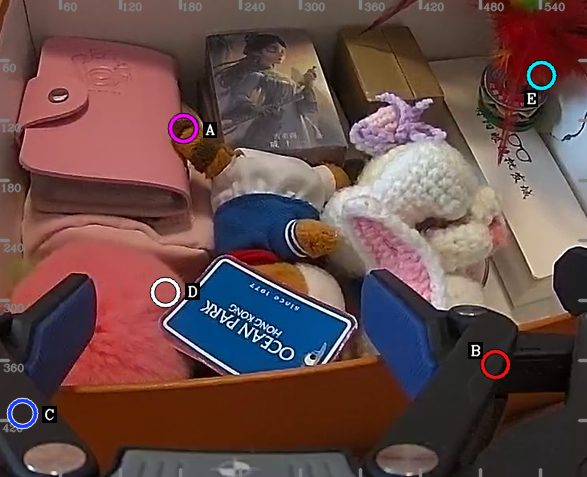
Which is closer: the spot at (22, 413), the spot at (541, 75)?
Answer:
The spot at (22, 413)
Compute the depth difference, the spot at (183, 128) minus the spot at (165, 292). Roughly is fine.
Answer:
Approximately 5 centimetres
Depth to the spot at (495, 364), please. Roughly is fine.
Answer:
Approximately 9 centimetres
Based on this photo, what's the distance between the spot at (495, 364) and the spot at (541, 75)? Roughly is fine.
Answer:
Approximately 25 centimetres
